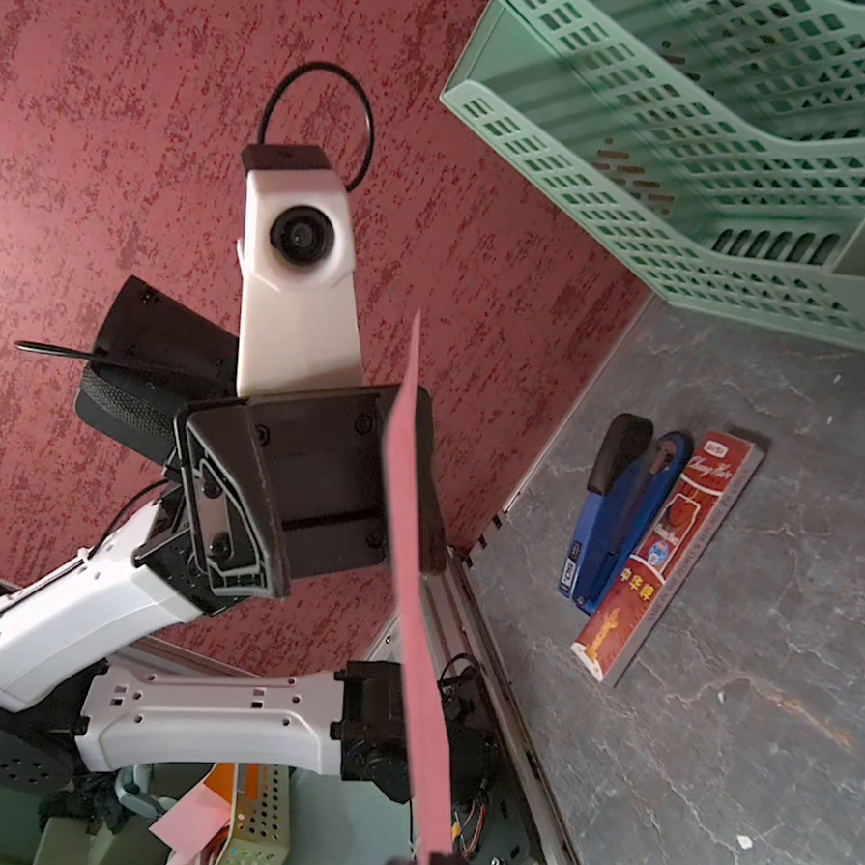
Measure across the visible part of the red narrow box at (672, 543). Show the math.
Physical size ≈ 19.4 cm
Edges: (591, 672), (739, 438)
Size in pixels = √((739 - 591)² + (672 - 438)²) = 277 px
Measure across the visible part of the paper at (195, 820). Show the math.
Physical size ≈ 8.8 cm
Edges: (168, 845), (221, 798)
Size in pixels = √((221 - 168)² + (845 - 798)²) = 71 px
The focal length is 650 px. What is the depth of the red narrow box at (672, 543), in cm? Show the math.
Distance = focal length × physical size / size in pixels = 650 × 19.4 / 277 = 45.5 cm
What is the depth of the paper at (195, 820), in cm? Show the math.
Distance = focal length × physical size / size in pixels = 650 × 8.8 / 71 = 80.6 cm
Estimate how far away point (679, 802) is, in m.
0.411
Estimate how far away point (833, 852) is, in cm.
32.7
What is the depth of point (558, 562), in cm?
61.9
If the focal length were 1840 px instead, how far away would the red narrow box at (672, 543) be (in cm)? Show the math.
Distance = focal length × physical size / size in pixels = 1840 × 19.4 / 277 = 128.9 cm
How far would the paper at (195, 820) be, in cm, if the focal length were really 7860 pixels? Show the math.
Distance = focal length × physical size / size in pixels = 7860 × 8.8 / 71 = 974.2 cm
